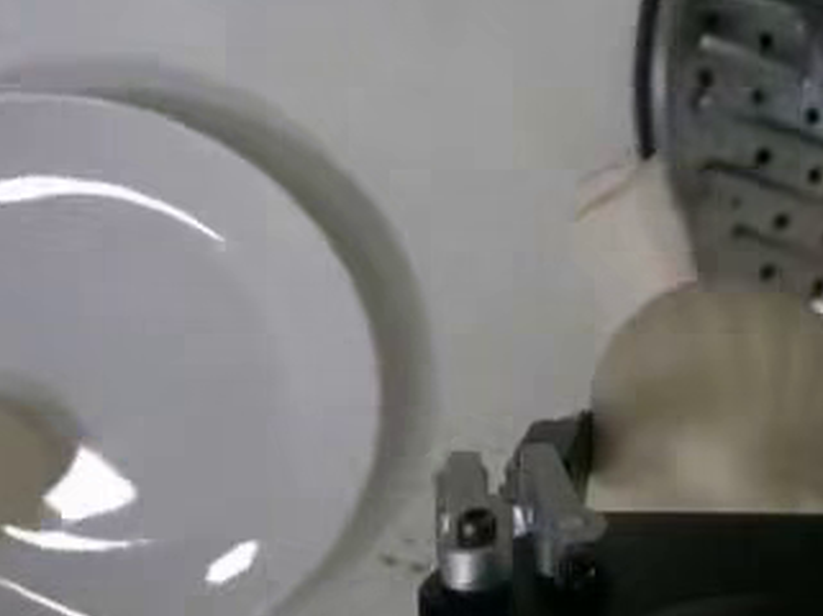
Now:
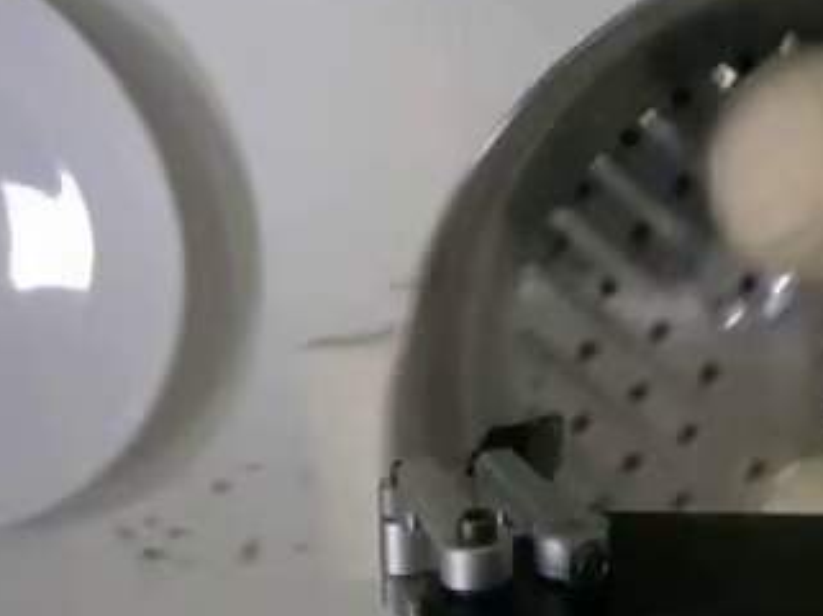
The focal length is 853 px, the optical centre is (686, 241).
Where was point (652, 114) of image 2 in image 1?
out of view
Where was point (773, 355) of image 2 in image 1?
out of view
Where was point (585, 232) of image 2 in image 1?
[722, 57]
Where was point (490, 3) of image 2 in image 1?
out of view
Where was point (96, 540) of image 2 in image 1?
[368, 572]
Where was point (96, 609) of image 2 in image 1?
out of view
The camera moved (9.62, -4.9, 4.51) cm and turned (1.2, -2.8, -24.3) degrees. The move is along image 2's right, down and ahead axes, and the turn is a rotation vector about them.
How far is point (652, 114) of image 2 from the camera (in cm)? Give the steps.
In image 1: out of view, so can't triangulate
Depth ≈ 29.8 cm
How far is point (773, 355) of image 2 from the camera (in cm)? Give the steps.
In image 1: out of view, so can't triangulate
Depth ≈ 31.9 cm
